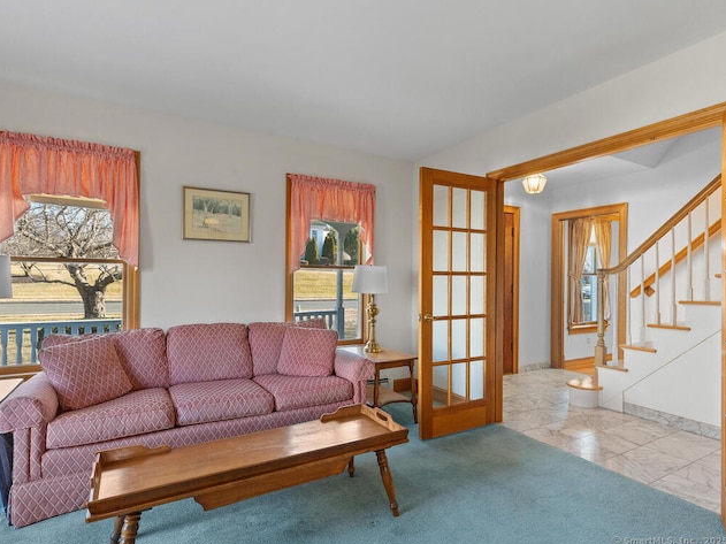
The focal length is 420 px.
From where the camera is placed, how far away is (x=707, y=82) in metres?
2.31

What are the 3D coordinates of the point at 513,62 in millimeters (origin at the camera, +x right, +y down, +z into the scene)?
(922, -1279, 2574)

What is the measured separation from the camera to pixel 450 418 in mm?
3359

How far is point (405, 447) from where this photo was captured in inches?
120

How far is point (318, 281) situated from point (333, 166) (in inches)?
45.7

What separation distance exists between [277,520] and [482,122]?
10.6 feet

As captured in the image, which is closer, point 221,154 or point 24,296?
point 24,296

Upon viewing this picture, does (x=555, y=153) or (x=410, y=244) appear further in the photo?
(x=410, y=244)

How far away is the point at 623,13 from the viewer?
6.84 feet

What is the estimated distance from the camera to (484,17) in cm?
215

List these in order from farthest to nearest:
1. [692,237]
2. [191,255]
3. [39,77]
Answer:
1. [692,237]
2. [191,255]
3. [39,77]

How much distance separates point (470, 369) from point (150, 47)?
320cm

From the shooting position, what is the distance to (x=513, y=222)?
18.2 feet

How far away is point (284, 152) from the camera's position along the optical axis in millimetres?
3971

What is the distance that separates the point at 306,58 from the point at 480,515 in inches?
109

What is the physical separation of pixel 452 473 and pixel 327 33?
271 centimetres

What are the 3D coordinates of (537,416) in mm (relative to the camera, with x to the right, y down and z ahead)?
(1596, 1323, 3827)

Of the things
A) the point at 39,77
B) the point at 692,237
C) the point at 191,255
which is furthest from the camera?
the point at 692,237

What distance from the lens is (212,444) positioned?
2.11 metres

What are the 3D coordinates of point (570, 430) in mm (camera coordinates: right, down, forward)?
(1713, 1313, 3468)

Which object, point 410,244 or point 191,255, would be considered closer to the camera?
point 191,255

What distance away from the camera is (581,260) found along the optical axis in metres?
6.56

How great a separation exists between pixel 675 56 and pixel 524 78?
0.83m
